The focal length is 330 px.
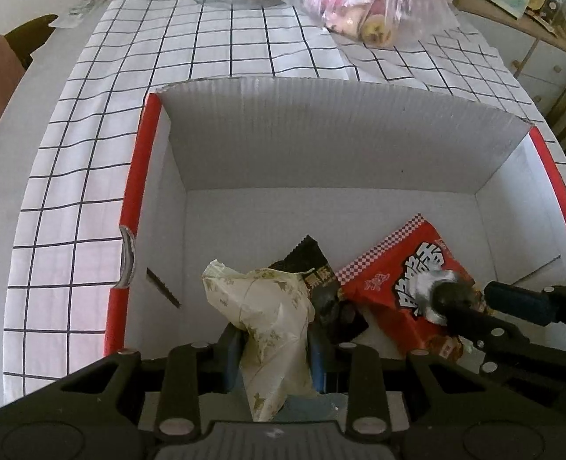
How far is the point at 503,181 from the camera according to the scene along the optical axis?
0.783ft

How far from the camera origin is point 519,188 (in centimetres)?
21.8

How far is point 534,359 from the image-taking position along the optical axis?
0.317 ft

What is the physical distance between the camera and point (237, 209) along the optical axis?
260 millimetres

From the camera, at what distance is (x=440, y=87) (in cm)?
36.4

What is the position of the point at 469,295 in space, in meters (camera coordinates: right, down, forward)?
(0.125, 0.042, 0.191)

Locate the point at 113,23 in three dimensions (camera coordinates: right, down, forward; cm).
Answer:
(-25.8, -32.6, 38.6)

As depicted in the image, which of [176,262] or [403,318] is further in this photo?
[176,262]

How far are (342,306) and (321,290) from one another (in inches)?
0.75

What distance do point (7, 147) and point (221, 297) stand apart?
36.8 cm

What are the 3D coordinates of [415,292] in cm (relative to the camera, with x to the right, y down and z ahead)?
(8.9, 4.1, 20.4)

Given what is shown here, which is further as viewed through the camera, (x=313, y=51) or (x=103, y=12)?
(x=103, y=12)

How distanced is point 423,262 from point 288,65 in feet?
0.858

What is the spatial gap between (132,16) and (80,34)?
94 mm

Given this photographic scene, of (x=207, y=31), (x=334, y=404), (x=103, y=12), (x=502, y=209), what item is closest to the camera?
(x=334, y=404)

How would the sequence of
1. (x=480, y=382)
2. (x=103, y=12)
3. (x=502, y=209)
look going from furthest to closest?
1. (x=103, y=12)
2. (x=502, y=209)
3. (x=480, y=382)

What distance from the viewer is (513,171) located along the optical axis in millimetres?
223

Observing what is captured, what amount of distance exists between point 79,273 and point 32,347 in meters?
0.077

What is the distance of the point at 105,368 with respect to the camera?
7.8 centimetres

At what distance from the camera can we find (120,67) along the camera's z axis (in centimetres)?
34.4

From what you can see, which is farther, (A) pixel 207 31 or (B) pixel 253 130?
(A) pixel 207 31

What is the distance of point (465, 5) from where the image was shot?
50.0 cm

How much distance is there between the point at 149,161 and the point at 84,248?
0.133m
